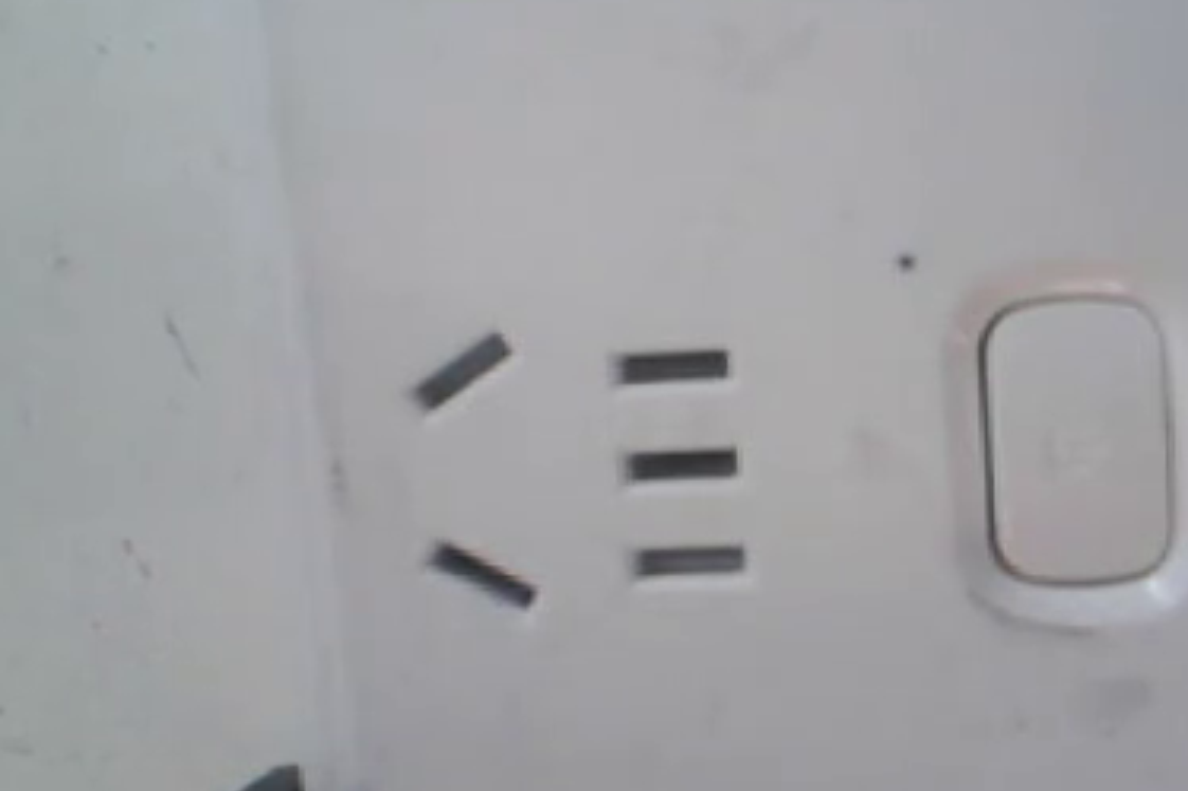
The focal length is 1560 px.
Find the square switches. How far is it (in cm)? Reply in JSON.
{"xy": [1078, 443], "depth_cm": 8.6}
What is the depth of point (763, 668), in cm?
9.1
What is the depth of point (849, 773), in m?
0.09
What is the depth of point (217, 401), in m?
0.12
